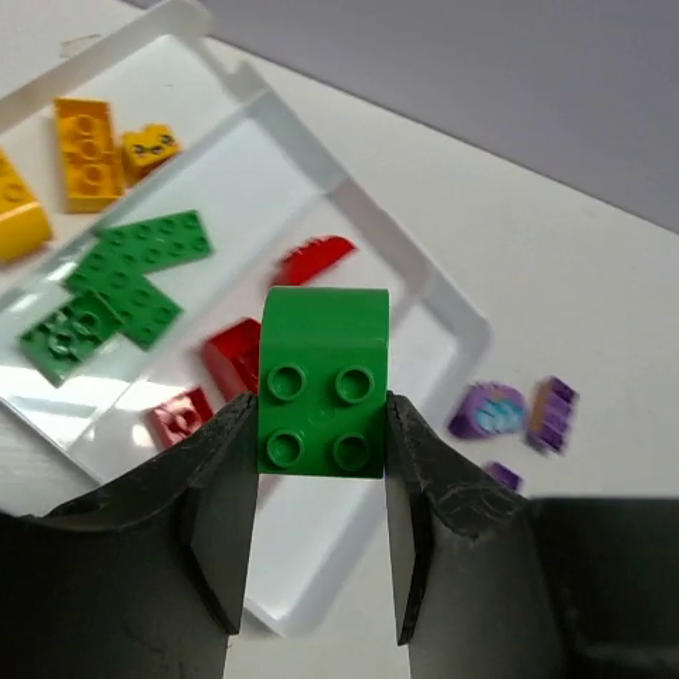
Prompt: Suppose a toss meant for the yellow brick at (x=150, y=147) hit the green lego at (x=323, y=343) instead. Did it go wide to the left or right of the target, as seen by the camera?
Response: right

Prompt: If crop_x is updated from the yellow brick at (x=150, y=147)'s center x to the green lego at (x=323, y=343)'s center x, does the crop move toward the right or left?
Response: right

Prompt: Cropping away the upper part of the picture bit by bit, which of the yellow brick at (x=150, y=147) or the green lego at (x=323, y=343) is the last to remain?
Response: the green lego

